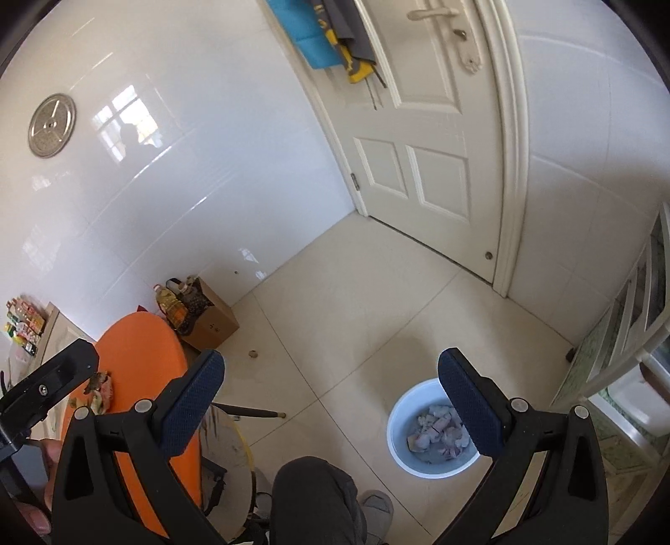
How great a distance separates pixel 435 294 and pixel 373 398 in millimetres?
484

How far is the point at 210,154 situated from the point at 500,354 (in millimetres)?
1428

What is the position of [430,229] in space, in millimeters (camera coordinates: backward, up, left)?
(-1069, 201, -448)

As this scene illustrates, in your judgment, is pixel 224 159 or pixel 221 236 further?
pixel 221 236

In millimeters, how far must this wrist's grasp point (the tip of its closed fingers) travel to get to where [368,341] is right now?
899

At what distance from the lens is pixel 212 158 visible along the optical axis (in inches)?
39.17

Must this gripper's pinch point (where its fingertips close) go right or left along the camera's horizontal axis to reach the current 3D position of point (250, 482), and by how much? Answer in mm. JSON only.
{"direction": "left", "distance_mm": 147}

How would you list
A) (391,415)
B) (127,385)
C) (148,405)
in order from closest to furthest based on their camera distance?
(148,405), (127,385), (391,415)

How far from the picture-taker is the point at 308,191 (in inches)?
53.01

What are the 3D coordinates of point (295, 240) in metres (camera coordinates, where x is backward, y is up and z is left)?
(-1.461, 0.198, 0.191)

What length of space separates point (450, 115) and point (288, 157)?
0.84 m

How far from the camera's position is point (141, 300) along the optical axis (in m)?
1.09

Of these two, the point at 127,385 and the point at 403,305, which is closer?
the point at 127,385

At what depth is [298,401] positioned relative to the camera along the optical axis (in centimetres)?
91.7

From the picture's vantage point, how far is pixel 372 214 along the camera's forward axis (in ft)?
4.70

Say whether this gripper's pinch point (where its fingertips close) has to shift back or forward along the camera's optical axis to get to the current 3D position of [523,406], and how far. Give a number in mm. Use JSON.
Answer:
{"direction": "back", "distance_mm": 69}

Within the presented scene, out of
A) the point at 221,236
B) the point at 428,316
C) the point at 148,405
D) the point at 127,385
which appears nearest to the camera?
the point at 148,405

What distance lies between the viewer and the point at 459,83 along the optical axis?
45.8 centimetres

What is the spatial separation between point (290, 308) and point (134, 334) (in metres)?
0.90

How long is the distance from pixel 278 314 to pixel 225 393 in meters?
0.47

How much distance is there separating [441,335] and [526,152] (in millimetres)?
692

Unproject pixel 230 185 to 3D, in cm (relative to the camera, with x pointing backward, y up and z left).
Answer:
(-110.7, 42.5, 46.3)

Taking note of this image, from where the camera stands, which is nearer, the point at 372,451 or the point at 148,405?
the point at 148,405

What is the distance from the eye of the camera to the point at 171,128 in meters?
0.82

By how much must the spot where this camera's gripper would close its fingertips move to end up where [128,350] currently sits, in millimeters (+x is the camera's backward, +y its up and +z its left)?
(-220, -100, 364)

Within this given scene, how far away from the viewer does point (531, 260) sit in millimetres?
632

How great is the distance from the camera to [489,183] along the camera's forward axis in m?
0.62
